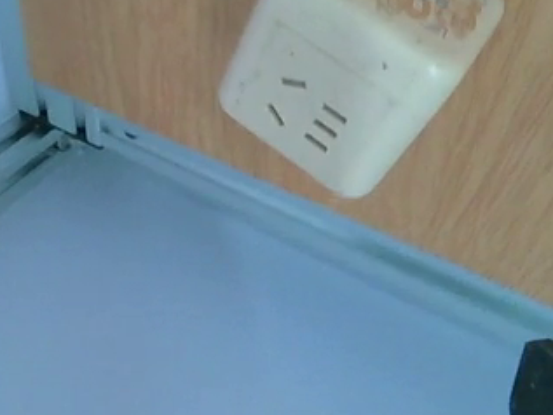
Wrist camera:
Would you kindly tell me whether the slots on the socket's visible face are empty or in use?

They are empty.

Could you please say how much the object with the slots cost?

Sorry, the photo can't show that.

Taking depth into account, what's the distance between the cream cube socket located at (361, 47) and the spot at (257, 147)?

approx 4.9 inches

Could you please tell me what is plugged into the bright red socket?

The socket is actually cream-coloured rather than red, and nothing is plugged into the slots in view.

